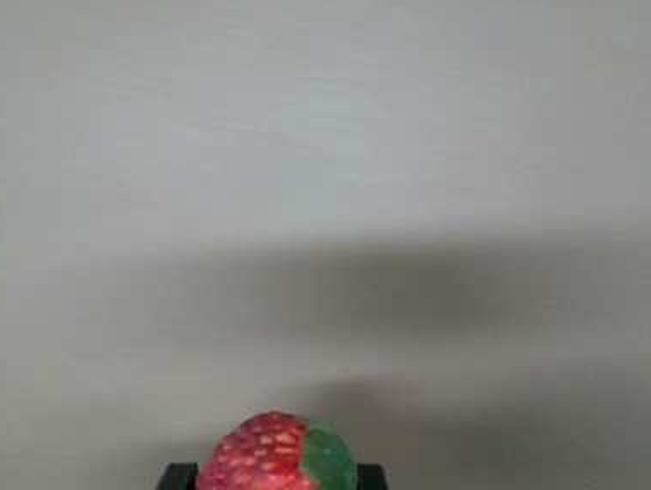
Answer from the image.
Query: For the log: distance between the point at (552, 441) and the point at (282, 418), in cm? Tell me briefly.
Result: Around 9.9 centimeters, point to point.
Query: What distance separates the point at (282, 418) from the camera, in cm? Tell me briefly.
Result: 14.6 centimeters, roughly.
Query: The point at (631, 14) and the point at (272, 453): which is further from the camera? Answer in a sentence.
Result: The point at (631, 14), it's more distant.
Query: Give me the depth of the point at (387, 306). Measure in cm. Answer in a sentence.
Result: The point at (387, 306) sits about 20.3 centimeters away.
